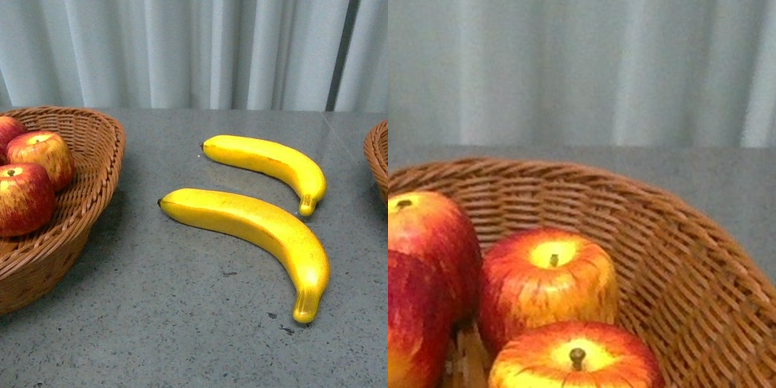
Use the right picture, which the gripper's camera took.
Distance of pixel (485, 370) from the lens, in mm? 324 millimetres
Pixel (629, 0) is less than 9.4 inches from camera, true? No
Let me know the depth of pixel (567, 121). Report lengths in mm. 650 millimetres
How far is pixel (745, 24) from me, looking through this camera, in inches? 24.4 inches
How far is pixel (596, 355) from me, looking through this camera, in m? 0.238 metres
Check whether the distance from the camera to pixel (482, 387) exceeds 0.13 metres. Yes
